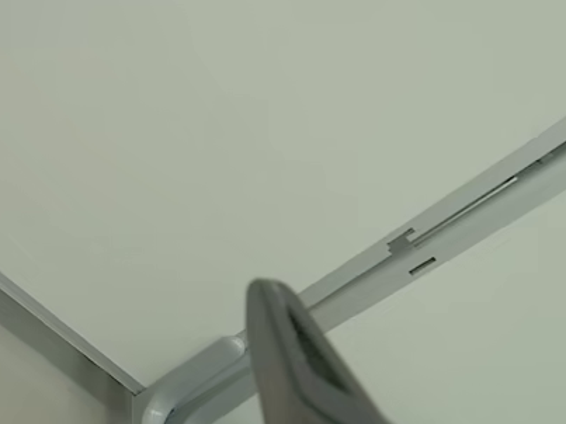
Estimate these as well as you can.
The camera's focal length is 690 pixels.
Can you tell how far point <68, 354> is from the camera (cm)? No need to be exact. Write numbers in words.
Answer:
Ninety-seven centimetres
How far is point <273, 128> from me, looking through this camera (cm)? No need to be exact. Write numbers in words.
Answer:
Eighty centimetres
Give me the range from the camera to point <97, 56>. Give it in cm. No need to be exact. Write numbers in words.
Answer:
Seventy-two centimetres
